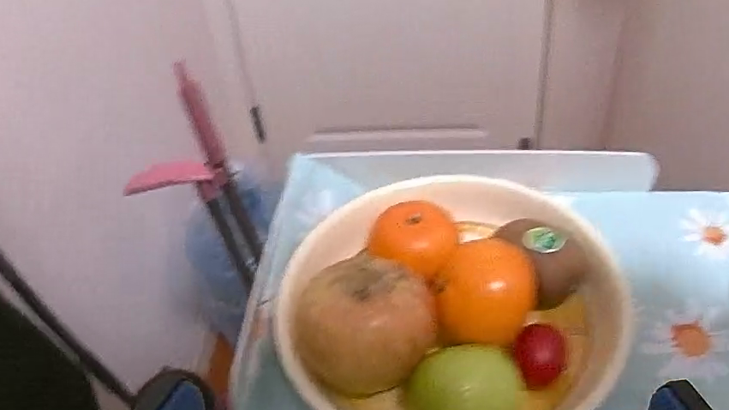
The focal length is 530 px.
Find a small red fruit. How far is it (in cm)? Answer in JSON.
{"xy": [541, 352], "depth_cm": 26.8}
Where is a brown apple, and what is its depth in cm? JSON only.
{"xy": [364, 324], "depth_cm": 23.8}
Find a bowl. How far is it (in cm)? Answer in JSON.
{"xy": [612, 306], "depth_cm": 28.8}
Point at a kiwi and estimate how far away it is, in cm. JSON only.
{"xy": [545, 248], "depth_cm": 30.0}
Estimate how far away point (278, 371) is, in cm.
27.6
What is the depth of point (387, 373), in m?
0.245
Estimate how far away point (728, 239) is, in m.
0.357
